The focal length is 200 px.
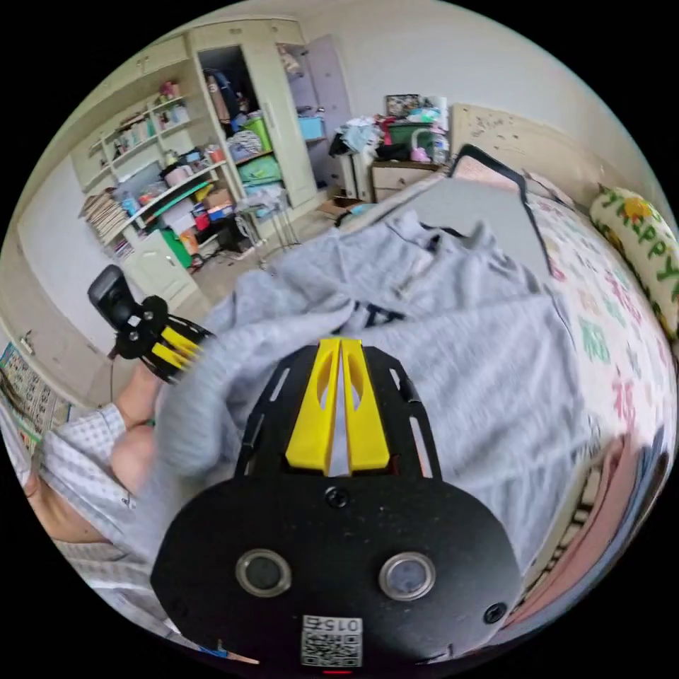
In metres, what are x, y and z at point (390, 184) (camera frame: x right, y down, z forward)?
(0.435, -1.430, 1.409)

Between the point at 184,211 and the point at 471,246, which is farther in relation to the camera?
the point at 184,211

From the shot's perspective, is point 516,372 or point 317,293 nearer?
point 516,372

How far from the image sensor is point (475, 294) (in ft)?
0.993

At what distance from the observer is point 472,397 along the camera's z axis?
0.209 metres

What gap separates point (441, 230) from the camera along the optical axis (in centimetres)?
41.0

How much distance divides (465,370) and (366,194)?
2.146 meters

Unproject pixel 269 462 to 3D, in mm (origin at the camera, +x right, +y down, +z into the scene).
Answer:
(-24, 39, 57)

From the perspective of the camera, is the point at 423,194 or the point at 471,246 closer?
the point at 471,246

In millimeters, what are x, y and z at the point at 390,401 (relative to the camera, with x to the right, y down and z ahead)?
(20, 23, 80)

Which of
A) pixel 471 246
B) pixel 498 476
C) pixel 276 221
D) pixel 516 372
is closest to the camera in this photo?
pixel 498 476

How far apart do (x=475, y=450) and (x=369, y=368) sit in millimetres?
187

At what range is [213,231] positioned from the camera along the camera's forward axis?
181.9 cm

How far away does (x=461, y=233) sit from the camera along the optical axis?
451 mm

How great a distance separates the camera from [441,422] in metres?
0.200

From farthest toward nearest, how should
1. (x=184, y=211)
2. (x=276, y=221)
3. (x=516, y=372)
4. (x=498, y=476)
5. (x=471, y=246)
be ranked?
(x=276, y=221) → (x=184, y=211) → (x=471, y=246) → (x=516, y=372) → (x=498, y=476)

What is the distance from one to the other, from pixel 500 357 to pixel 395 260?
280mm

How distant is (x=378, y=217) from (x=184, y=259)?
2107 millimetres

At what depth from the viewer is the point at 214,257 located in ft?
6.809

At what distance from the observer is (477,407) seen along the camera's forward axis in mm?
202

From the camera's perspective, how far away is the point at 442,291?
12.77 inches

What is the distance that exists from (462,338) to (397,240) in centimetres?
28.5

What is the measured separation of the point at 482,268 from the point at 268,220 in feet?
7.621
